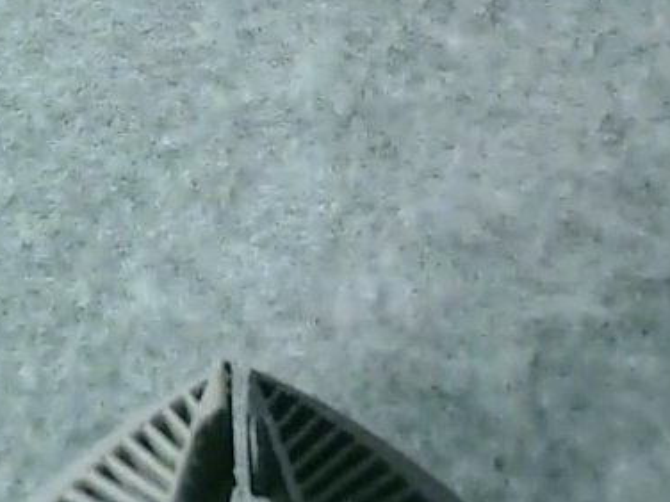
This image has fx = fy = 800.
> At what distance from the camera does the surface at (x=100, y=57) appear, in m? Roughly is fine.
0.23 m
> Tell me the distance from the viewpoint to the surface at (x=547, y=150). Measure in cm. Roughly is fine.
21 cm
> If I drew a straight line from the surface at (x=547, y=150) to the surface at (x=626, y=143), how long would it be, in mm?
20 mm
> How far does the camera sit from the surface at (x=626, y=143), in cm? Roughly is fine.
21 cm
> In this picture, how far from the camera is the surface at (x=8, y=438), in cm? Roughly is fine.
19 cm
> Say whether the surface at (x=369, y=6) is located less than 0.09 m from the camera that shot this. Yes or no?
No
